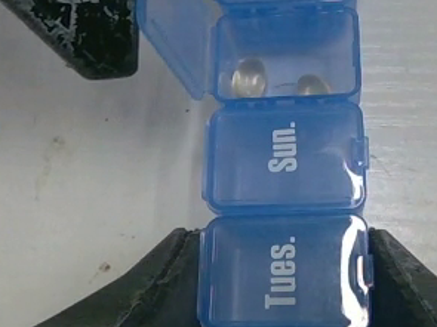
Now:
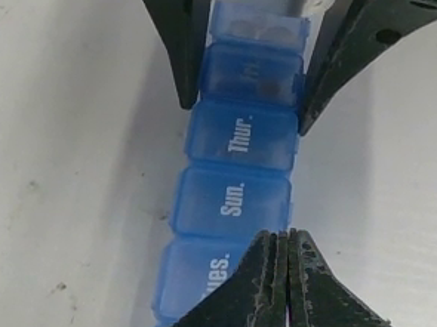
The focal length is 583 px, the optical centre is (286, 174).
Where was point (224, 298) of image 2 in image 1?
on the gripper
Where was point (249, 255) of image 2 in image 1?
on the gripper
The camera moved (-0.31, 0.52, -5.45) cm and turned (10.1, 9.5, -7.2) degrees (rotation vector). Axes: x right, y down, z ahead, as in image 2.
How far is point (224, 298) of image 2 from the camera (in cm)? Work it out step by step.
Match in image 1: it moves with the camera, so can't triangulate
Estimated depth ~ 9.6 cm
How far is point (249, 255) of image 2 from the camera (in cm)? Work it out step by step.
Match in image 1: it moves with the camera, so can't triangulate
Estimated depth ~ 12.2 cm
